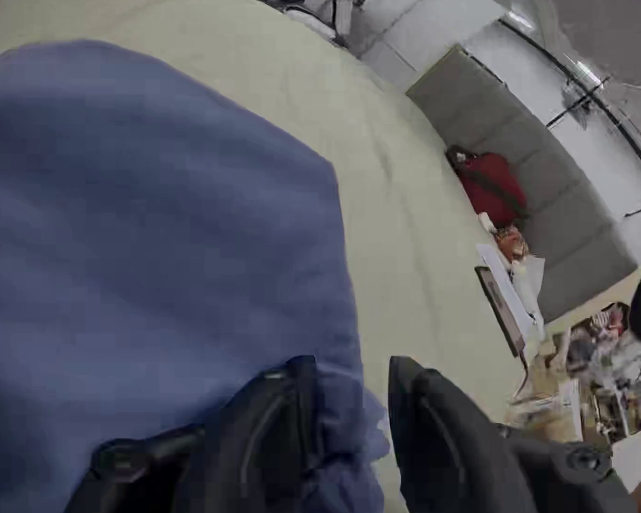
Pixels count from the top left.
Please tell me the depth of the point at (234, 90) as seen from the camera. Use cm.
22.7
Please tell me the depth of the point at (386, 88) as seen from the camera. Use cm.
82.6
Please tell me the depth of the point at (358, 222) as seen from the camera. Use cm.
24.2
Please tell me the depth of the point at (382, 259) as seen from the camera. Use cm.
23.6
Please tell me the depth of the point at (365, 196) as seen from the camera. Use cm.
27.5
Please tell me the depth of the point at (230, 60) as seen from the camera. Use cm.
25.4
